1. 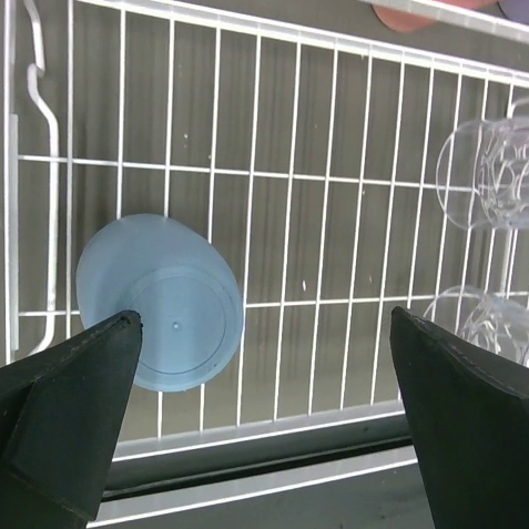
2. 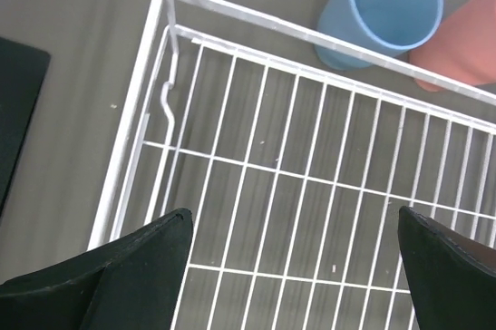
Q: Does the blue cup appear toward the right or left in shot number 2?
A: Right
